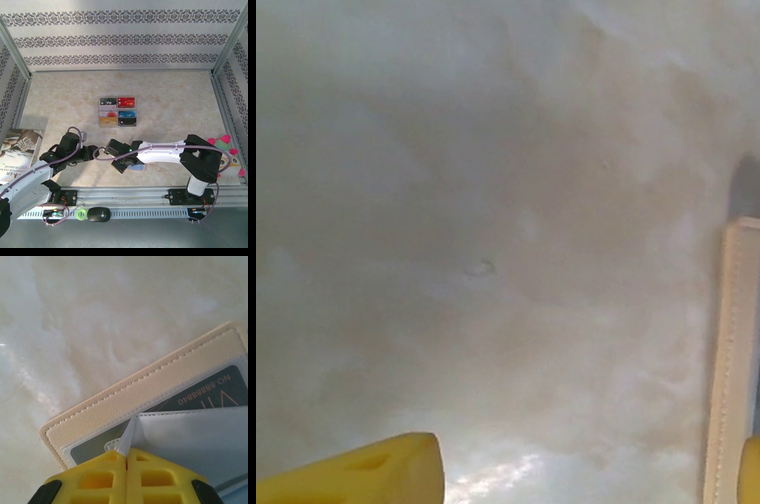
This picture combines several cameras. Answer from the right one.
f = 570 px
Give me the fingertip distance to the holder @ (729,382).
=> 10.6 centimeters
